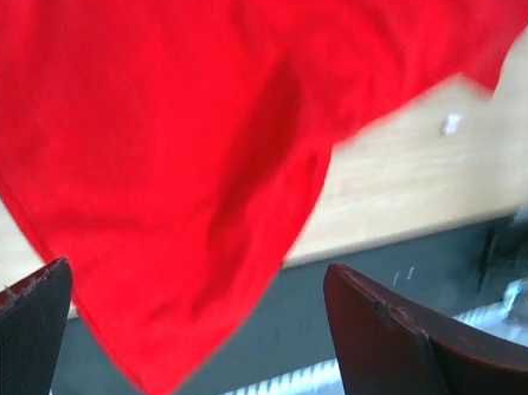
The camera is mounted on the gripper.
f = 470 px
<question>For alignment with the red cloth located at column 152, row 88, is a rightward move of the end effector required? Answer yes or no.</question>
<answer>No.</answer>
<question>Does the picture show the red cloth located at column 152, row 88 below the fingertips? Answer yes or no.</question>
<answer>No.</answer>
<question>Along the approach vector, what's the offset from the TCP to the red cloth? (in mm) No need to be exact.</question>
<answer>~149 millimeters.</answer>
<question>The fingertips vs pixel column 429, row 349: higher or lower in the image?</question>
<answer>Higher.</answer>
